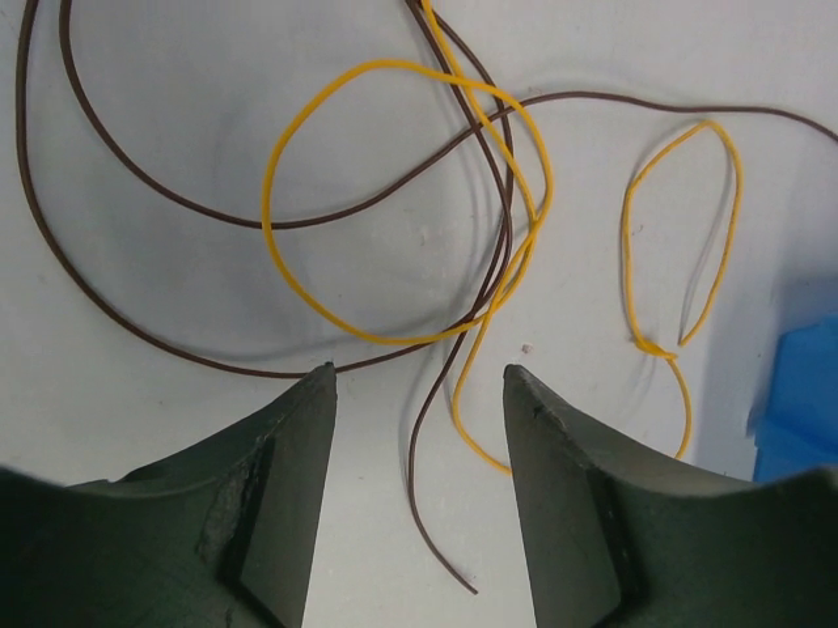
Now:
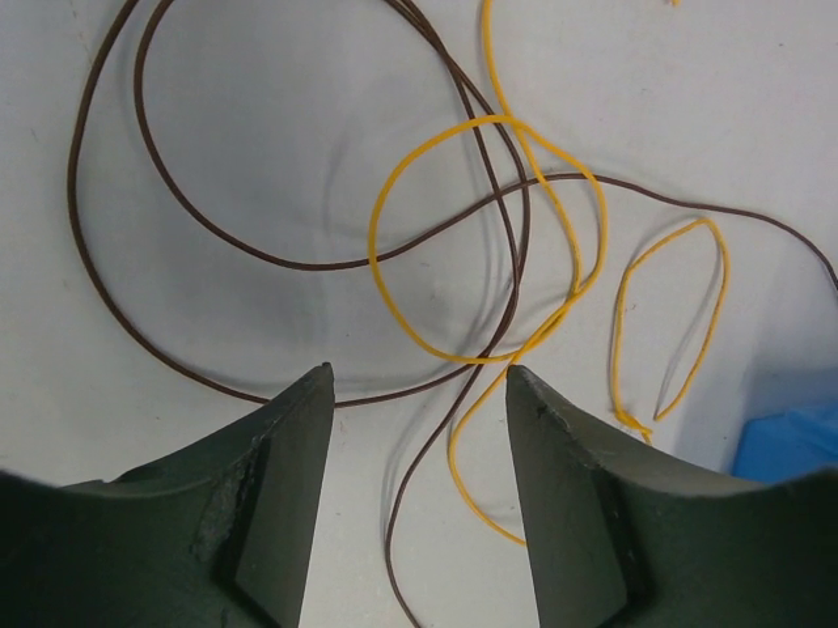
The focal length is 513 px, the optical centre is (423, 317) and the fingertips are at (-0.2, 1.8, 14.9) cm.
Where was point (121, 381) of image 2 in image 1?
[116, 370]
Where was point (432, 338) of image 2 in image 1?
[426, 287]
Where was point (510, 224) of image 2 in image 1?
[492, 157]
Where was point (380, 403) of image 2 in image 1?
[385, 362]
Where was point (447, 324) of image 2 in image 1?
[439, 271]
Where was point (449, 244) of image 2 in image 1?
[431, 185]
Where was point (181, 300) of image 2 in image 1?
[161, 280]
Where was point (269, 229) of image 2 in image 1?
[234, 189]
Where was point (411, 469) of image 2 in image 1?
[418, 422]
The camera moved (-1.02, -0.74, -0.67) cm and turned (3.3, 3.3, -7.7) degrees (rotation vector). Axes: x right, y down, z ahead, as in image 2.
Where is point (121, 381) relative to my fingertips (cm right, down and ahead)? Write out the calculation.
In image 1: (116, 370)
Lens distortion: small
With the camera's turn undone = (116, 370) rotated by (-3.3, -3.3, 7.7) degrees = (66, 357)
Parallax in x = 66 - 121 = -55 px
Pixels from centre = 66 - 423 = -357 px
Depth = (focal length * move right - pixels from centre * move ahead) / parallax = (513 * (-1.02) - (-357) * (-0.67)) / (-55) = (-523.26 - 239.19) / (-55) = -762.45 / (-55) = 13.9 cm
Right of the camera = (x - centre x) * depth / focal length = (121 - 423) * 13.9 / 513 = -8.2 cm
Down from the camera = (y - centre y) * depth / focal length = (381 - 317) * 13.9 / 513 = 1.7 cm
From the fingertips = (right, down, depth) - fingertips = (-8.2, 1.7, 13.9) - (-0.2, 1.8, 14.9) = (-8.0, -0.1, -1.0) cm
Between the fingers? no
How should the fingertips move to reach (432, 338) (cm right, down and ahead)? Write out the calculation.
In image 1: (426, 287)
Lens distortion: small
With the camera's turn undone = (426, 287) rotated by (-3.3, -3.3, 7.7) degrees = (399, 315)
Parallax in x = 399 - 432 = -33 px
Pixels from centre = 399 - 423 = -24 px
Depth = (focal length * move right - pixels from centre * move ahead) / parallax = (513 * (-1.02) - (-24) * (-0.67)) / (-33) = (-523.26 - 16.08) / (-33) = -539.34 / (-33) = 16.3 cm
Right of the camera = (x - centre x) * depth / focal length = (432 - 423) * 16.3 / 513 = 0.3 cm
Down from the camera = (y - centre y) * depth / focal length = (338 - 317) * 16.3 / 513 = 0.7 cm
From the fingertips = (right, down, depth) - fingertips = (0.3, 0.7, 16.3) - (-0.2, 1.8, 14.9) = (0.5, -1.1, 1.4) cm
Between the fingers? no
